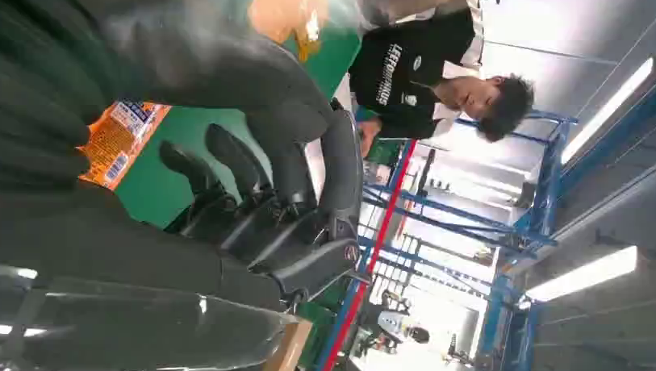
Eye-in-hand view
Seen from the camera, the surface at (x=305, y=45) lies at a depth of 0.750 m.
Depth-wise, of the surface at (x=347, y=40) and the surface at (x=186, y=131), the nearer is the surface at (x=186, y=131).
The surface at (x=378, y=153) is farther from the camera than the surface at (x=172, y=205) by 2.263 m.
